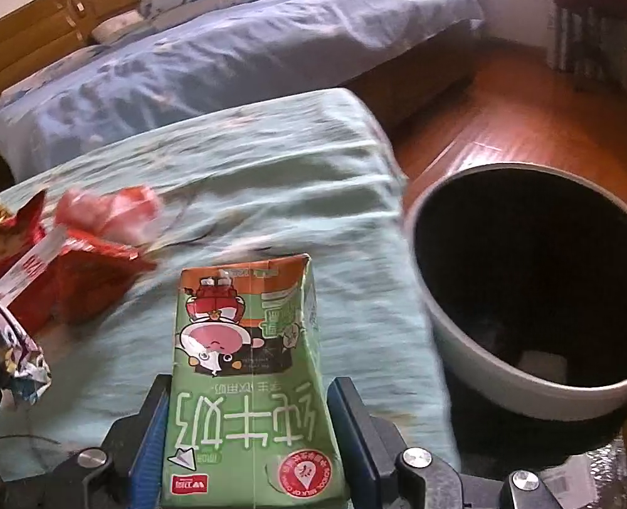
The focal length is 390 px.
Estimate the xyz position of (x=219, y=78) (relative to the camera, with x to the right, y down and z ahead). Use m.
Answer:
(-0.160, -0.327, 0.647)

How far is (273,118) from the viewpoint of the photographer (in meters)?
0.37

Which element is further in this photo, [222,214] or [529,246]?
[529,246]

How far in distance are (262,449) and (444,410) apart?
0.300 feet

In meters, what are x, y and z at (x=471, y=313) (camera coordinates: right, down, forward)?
(0.147, 0.051, 0.335)

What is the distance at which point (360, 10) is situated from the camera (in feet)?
2.96

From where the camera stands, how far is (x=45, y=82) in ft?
5.18

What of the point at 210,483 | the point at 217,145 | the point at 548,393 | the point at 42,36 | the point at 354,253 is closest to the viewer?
the point at 210,483

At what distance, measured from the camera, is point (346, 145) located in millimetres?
295

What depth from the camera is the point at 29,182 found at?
0.44 m

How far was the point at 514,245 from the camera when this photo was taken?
0.30m

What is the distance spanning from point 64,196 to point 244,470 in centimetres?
26.7

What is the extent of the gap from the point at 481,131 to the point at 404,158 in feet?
1.23

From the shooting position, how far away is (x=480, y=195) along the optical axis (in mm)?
289

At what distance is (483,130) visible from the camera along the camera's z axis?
127.9cm

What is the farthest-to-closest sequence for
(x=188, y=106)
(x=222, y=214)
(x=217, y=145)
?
(x=188, y=106), (x=217, y=145), (x=222, y=214)

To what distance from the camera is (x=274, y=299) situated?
0.399 feet

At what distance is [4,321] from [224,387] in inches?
4.16

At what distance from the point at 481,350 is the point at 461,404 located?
1.56 inches

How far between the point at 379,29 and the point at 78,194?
97.5cm

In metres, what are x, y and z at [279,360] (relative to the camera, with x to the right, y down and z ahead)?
(-0.009, 0.030, 0.107)

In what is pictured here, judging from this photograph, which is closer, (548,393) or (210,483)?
(210,483)

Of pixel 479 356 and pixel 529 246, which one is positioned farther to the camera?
pixel 529 246
